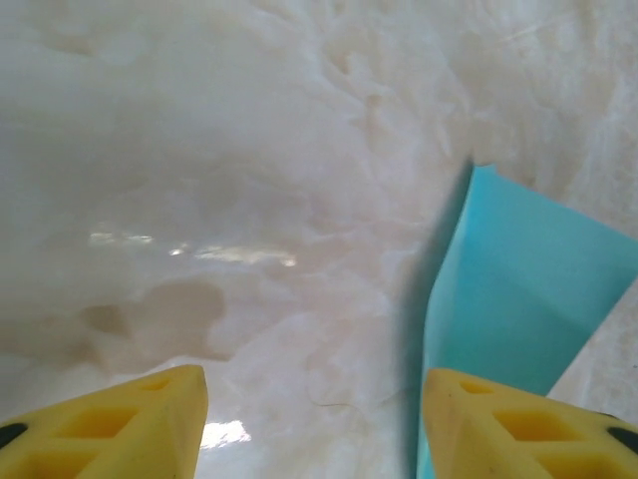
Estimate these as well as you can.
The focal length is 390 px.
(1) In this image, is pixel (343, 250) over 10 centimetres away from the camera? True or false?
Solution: True
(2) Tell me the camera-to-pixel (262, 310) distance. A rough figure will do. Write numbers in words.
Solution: Thirteen centimetres
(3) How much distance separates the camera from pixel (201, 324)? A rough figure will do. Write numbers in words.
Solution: Twelve centimetres
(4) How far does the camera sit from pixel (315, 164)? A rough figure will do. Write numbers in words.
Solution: Fourteen centimetres
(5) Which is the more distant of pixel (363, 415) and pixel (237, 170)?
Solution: Pixel (363, 415)
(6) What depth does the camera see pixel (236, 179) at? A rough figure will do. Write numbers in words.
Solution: Twelve centimetres
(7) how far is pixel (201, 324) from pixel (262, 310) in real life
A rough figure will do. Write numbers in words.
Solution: Two centimetres
